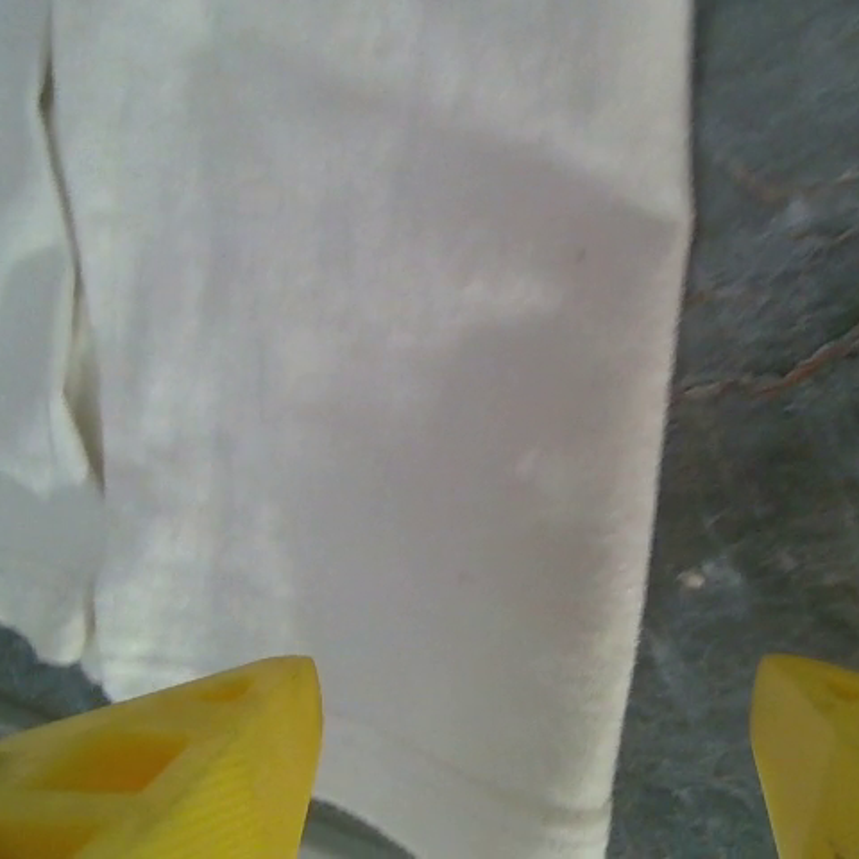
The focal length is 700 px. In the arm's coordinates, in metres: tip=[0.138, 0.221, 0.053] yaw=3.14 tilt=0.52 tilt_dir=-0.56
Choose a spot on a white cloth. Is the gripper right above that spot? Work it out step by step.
White cloth: pixel (380, 237)
Where the gripper would land: (628, 579)
Error right in the image ≈ -0.052 m
Error up in the image ≈ 0.063 m
Image right, in the arm's axes = (cos(yaw), sin(yaw)) = (cos(3.14), sin(3.14)) = (-1.000, 0.002)
Image up, in the arm's axes = (-sin(yaw), cos(yaw)) = (-0.002, -1.000)
Move = error right * image right + error up * image up = -0.052 * (-1.000, 0.002) + 0.063 * (-0.002, -1.000) = (0.052, -0.063) m
Target = tip + move = (0.138, 0.221) + (0.052, -0.063) = (0.190, 0.158) m
Length of the move = sqrt(0.052^2 + (-0.063)^2) = 0.082 m
Lined up (within 0.02 m)? 0.082 >= 0.02, so no
